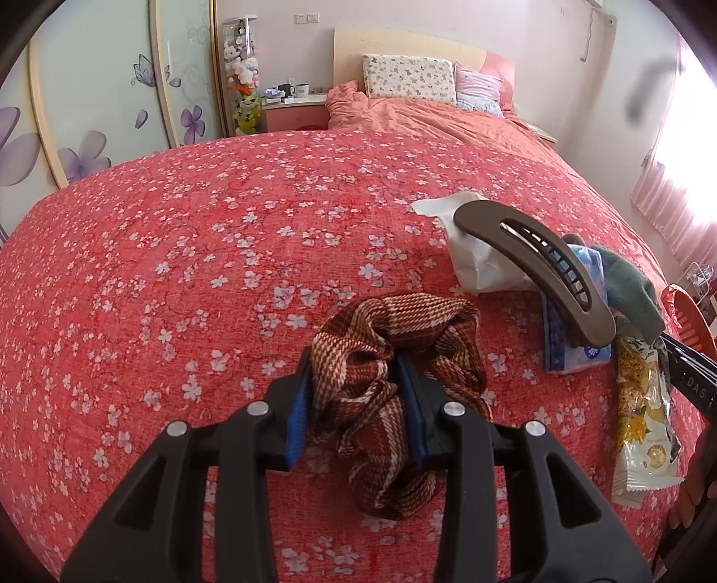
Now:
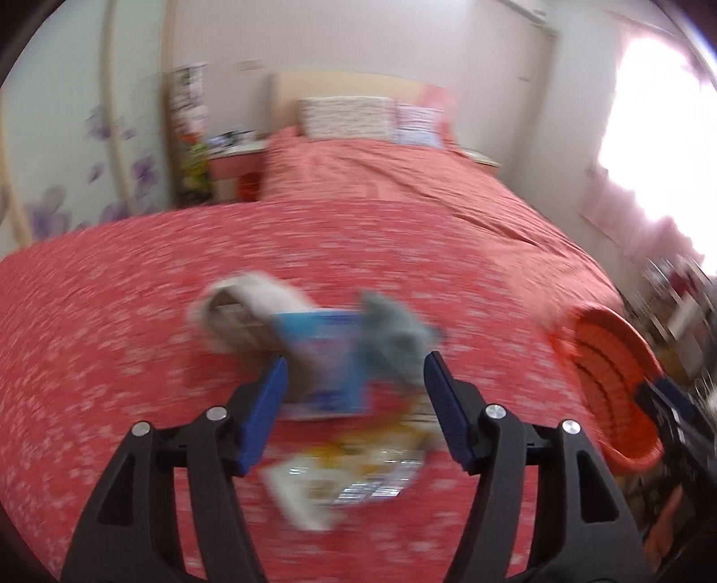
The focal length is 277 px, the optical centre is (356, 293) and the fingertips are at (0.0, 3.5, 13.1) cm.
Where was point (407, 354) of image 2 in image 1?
[650, 298]
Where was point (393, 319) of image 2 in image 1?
[628, 269]
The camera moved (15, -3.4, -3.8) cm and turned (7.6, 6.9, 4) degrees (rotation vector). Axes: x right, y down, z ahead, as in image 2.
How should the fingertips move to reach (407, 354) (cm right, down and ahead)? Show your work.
Same point in image 1: (650, 298)
Lens distortion: too large to triangulate
Estimated depth: about 17.2 cm
Right of the camera: about 3.3 cm
Down from the camera: about 3.9 cm
Offset = (right, down, depth) - fingertips = (3.3, 3.9, 17.2) - (0.0, 3.5, 13.1) = (3.3, 0.4, 4.1) cm
Would closing now pinch that exact spot? no
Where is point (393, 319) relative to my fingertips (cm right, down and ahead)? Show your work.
Same point in image 1: (628, 269)
Lens distortion: too large to triangulate
Estimated depth: about 19.0 cm
Right of the camera = (x - centre x) * depth / focal length = (393 - 356) * 19.0 / 277 = 2.5 cm
Down from the camera = (y - centre y) * depth / focal length = (319 - 293) * 19.0 / 277 = 1.8 cm
Offset = (right, down, depth) - fingertips = (2.5, 1.8, 19.0) - (0.0, 3.5, 13.1) = (2.5, -1.7, 5.9) cm
Would closing now pinch that exact spot? no
